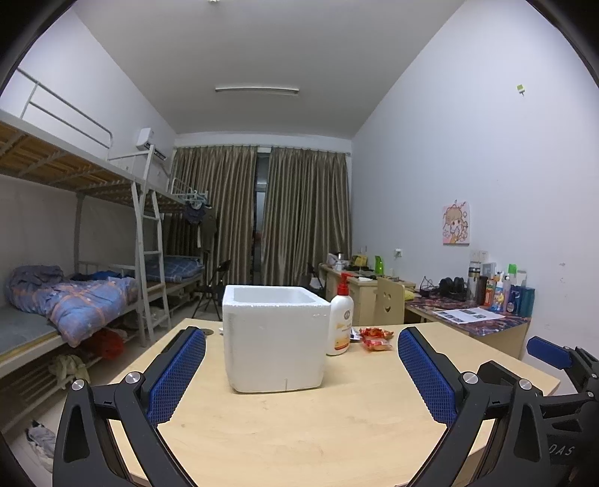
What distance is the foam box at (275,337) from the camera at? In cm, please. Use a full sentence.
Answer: The foam box at (275,337) is at a depth of 33.6 cm.
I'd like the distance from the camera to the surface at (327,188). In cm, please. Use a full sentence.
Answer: The range from the camera to the surface at (327,188) is 381.3 cm.
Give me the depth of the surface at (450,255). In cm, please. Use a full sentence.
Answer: The surface at (450,255) is at a depth of 142.6 cm.
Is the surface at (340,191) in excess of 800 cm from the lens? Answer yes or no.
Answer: No.
